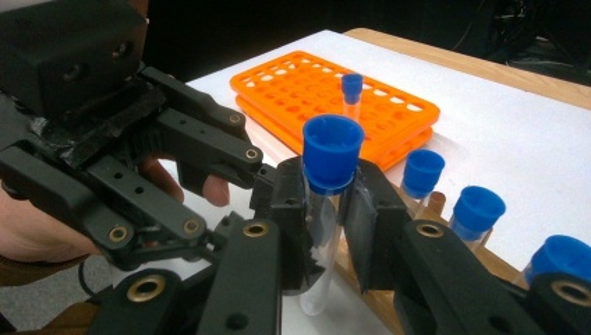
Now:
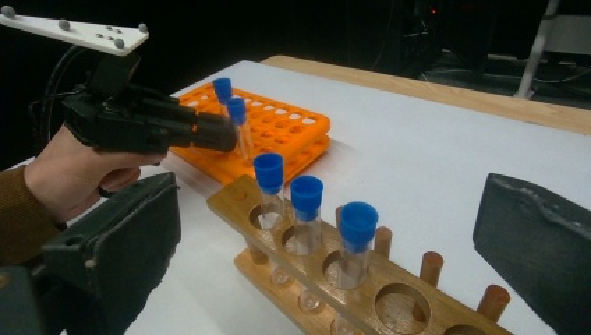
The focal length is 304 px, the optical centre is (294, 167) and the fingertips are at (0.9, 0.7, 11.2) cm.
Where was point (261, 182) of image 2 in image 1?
[410, 183]
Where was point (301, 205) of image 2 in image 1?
[470, 222]
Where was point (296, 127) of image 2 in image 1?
[399, 113]
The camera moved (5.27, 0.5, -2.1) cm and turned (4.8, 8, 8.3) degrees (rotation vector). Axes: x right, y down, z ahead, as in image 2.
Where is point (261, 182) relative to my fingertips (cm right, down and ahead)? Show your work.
Match in image 1: (410, 183)
Lens distortion: small
With the camera's turn undone = (410, 183) rotated by (-4.8, -8, -8.3) degrees = (367, 194)
Disparity in x = 367 - 261 = 106 px
Pixels from centre = 367 - 294 = 73 px
Depth = (focal length × move right - pixels from centre × move ahead) / disparity = (304 × 5.27 - 73 × (-2.1)) / 106 = (1602.08 - (-153.3)) / 106 = 1755.38 / 106 = 16.6 cm
Right of the camera = (x - centre x) × depth / focal length = (261 - 294) × 16.6 / 304 = -1.8 cm
Down from the camera = (y - centre y) × depth / focal length = (182 - 167) × 16.6 / 304 = 0.8 cm
From the fingertips = (right, down, depth) - fingertips = (-1.8, 0.8, 16.6) - (0.9, 0.7, 11.2) = (-2.7, 0.1, 5.4) cm
Between the fingers? no
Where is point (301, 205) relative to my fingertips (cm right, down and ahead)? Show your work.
Match in image 1: (470, 222)
Lens distortion: small
With the camera's turn undone = (470, 222) rotated by (-4.8, -8, -8.3) degrees = (427, 222)
Disparity in x = 427 - 301 = 126 px
Pixels from centre = 427 - 294 = 133 px
Depth = (focal length × move right - pixels from centre × move ahead) / disparity = (304 × 5.27 - 133 × (-2.1)) / 126 = (1602.08 - (-279.3)) / 126 = 1881.38 / 126 = 14.9 cm
Right of the camera = (x - centre x) × depth / focal length = (301 - 294) × 14.9 / 304 = 0.3 cm
Down from the camera = (y - centre y) × depth / focal length = (205 - 167) × 14.9 / 304 = 1.9 cm
From the fingertips = (right, down, depth) - fingertips = (0.3, 1.9, 14.9) - (0.9, 0.7, 11.2) = (-0.6, 1.2, 3.7) cm
Between the fingers? no
